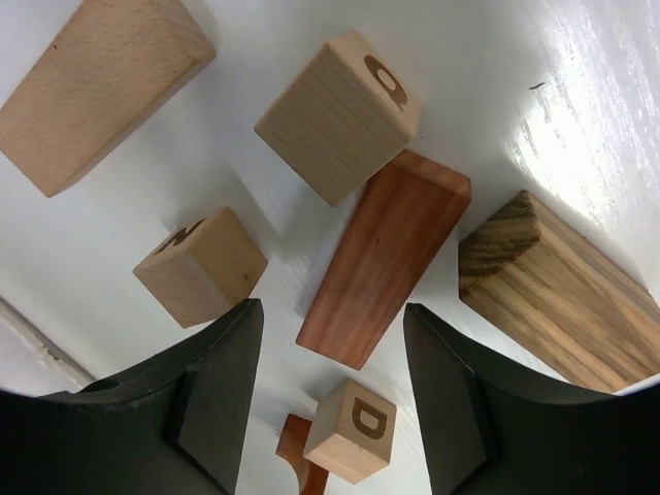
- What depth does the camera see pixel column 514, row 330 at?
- 4.7 inches
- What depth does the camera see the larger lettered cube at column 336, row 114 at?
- 3.8 inches
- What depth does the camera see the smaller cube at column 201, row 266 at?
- 5.3 inches
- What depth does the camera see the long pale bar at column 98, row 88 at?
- 4.9 inches
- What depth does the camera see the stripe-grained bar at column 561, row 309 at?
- 4.4 inches
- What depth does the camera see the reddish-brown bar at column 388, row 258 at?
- 5.2 inches
